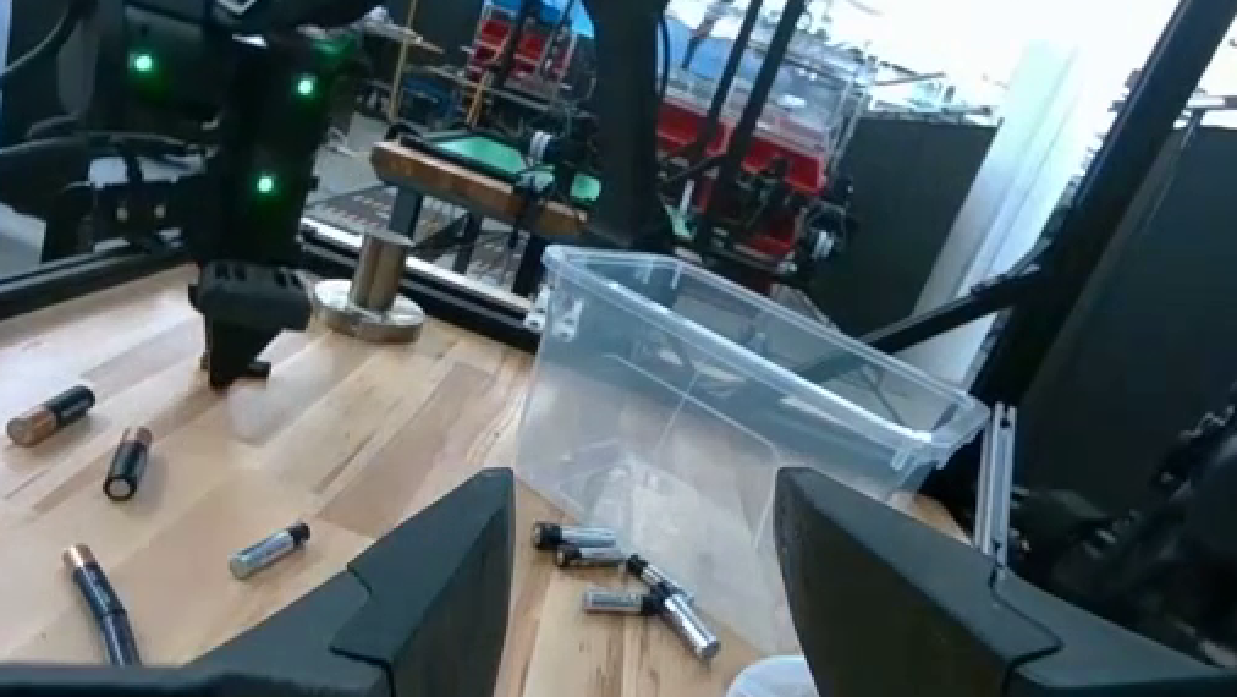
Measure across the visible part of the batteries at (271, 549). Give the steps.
Physical span ≈ 4.1 cm
Endpoints: (230, 570), (309, 531)
Apparent span = √((309 - 230)² + (570 - 531)²) = 88 px
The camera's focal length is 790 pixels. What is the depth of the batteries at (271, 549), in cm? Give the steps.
Distance = focal length × physical span / apparent span = 790 × 4.1 / 88 = 36.8 cm
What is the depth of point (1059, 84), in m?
3.762
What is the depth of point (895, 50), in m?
4.372
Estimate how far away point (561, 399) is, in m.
0.494
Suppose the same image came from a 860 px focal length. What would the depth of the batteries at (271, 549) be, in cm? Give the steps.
Distance = focal length × physical span / apparent span = 860 × 4.1 / 88 = 40.1 cm
